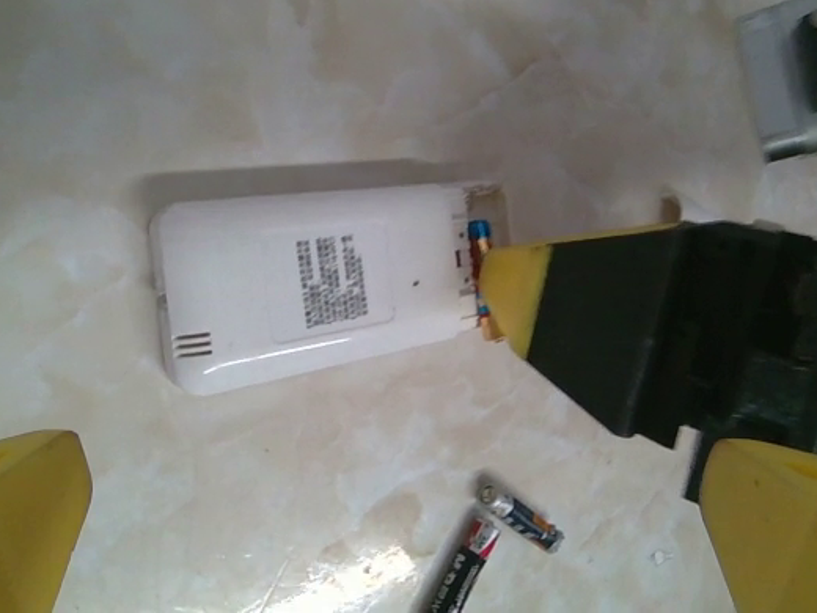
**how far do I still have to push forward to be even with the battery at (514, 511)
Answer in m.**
0.09 meters.

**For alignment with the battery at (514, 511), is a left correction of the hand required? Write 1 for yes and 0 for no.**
0

